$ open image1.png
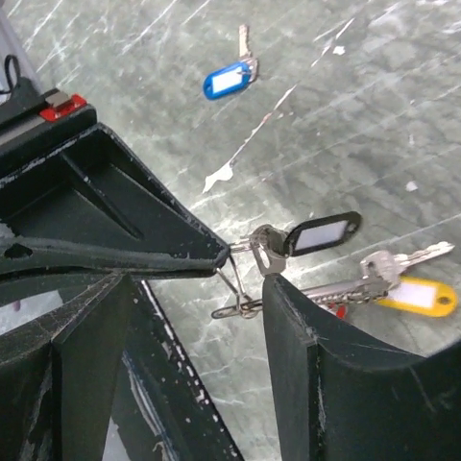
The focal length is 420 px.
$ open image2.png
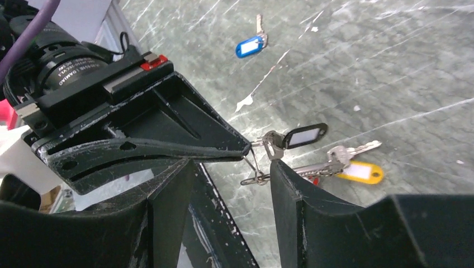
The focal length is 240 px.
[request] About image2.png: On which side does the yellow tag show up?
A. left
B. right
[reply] B.
